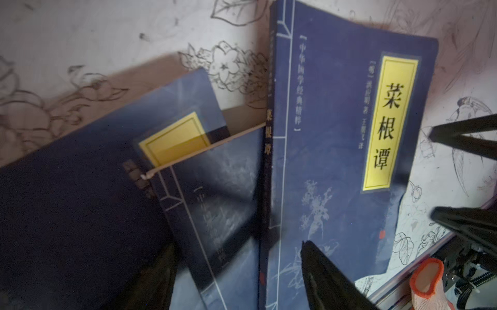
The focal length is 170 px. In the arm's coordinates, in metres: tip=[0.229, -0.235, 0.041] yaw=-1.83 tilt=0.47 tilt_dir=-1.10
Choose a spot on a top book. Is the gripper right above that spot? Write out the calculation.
Top book: pixel (336, 134)
Going straight down, the gripper lands at: (232, 243)
Offset right in the picture ≈ 0.069 m
Offset up in the picture ≈ 0.057 m
Picture right, in the arm's axes = (cos(yaw), sin(yaw)) = (cos(-1.83), sin(-1.83)) = (-0.256, -0.967)
Picture up, in the arm's axes = (-sin(yaw), cos(yaw)) = (0.967, -0.256)
Move = offset right * picture right + offset up * picture up = 0.069 * (-0.256, -0.967) + 0.057 * (0.967, -0.256) = (0.037, -0.081) m
Target = tip + move = (0.229, -0.235) + (0.037, -0.081) = (0.266, -0.316) m
Length of the move = sqrt(0.037^2 + (-0.081)^2) = 0.089 m
Lined up (within 0.02 m)? 0.089 >= 0.02, so no
